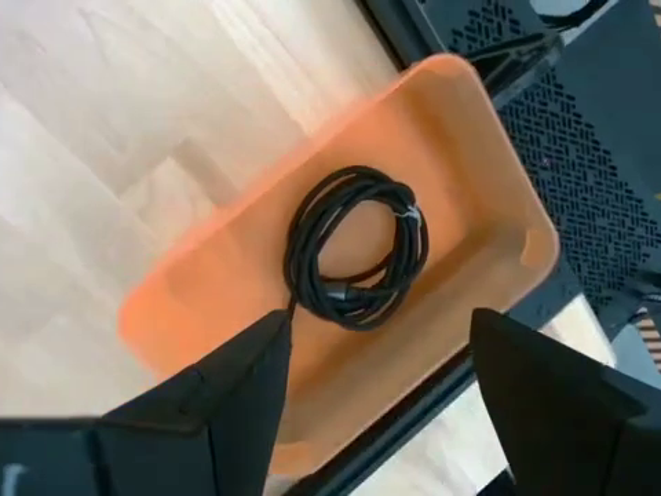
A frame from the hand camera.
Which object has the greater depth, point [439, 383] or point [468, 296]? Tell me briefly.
It's point [439, 383].
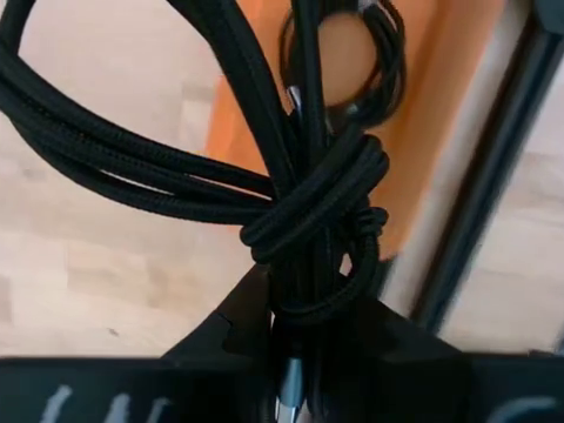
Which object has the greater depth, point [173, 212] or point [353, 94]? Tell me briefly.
It's point [353, 94].
